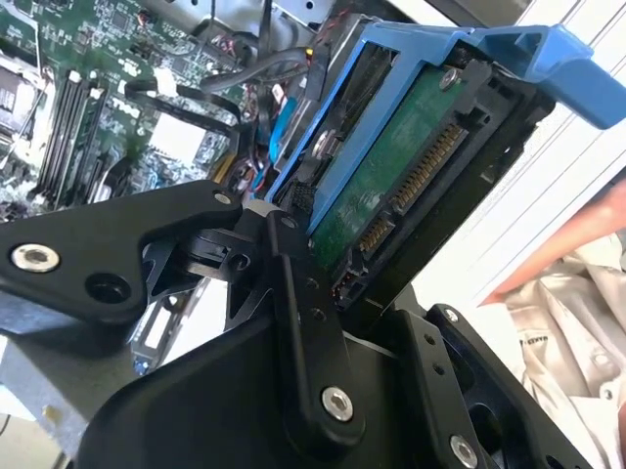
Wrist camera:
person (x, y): x=577, y=332
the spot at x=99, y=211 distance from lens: 8 cm
